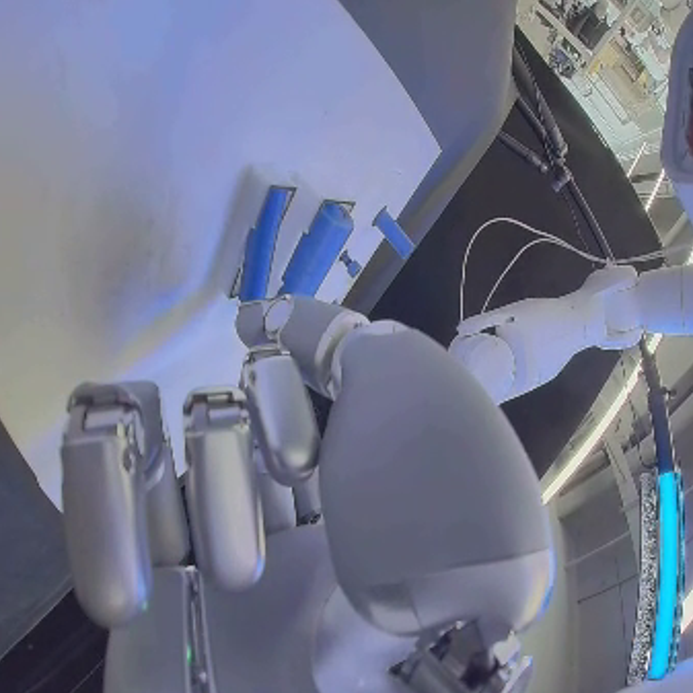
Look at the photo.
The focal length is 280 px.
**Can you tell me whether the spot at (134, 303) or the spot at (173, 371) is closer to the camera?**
the spot at (134, 303)

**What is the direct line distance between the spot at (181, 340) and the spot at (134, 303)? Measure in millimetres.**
47 millimetres

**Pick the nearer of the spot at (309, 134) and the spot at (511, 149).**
the spot at (309, 134)

